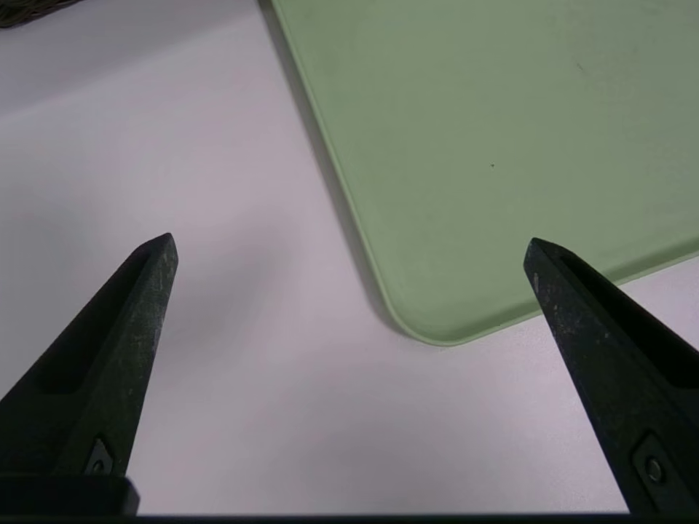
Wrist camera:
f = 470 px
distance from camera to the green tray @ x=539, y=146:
28.2 cm.
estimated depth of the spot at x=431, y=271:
27.2 cm.
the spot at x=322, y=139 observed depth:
27.6 cm.
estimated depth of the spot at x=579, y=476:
27.1 cm.
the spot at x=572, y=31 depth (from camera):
28.8 cm.
